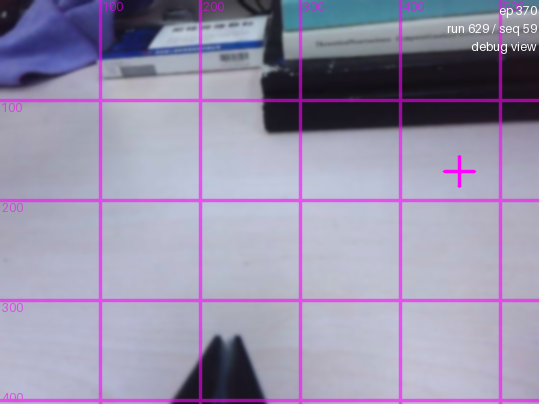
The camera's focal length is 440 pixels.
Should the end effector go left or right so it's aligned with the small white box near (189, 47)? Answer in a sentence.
To bring the tool in line with the small white box near (189, 47), nudge it left.
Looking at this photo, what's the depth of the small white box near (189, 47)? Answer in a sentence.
The small white box near (189, 47) lies at roughly 48.3 cm from the camera.
